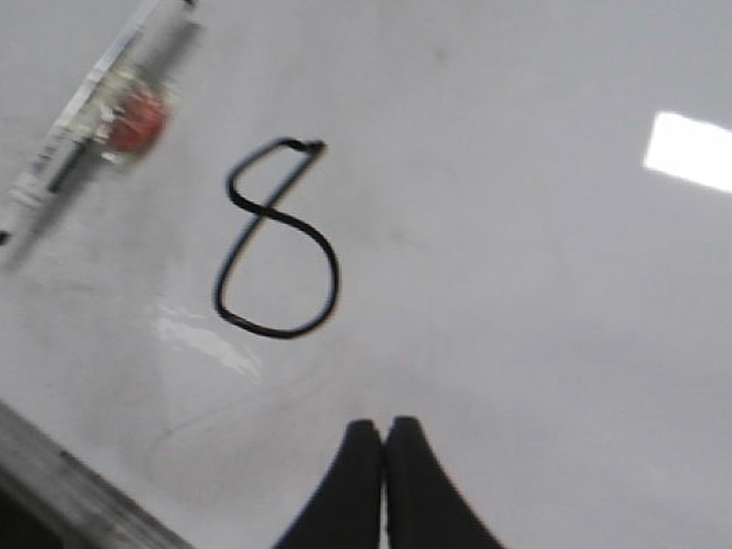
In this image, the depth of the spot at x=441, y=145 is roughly 26 centimetres.
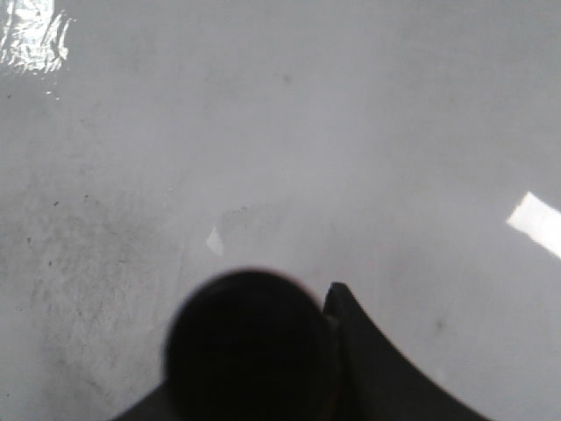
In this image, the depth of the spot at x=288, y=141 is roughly 26 centimetres.
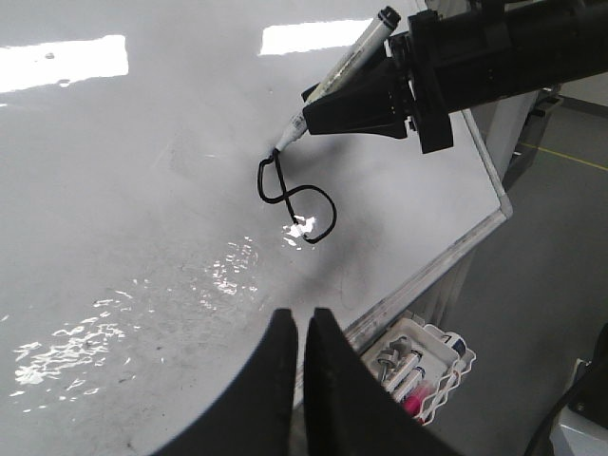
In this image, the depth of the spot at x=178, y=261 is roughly 30 centimetres.
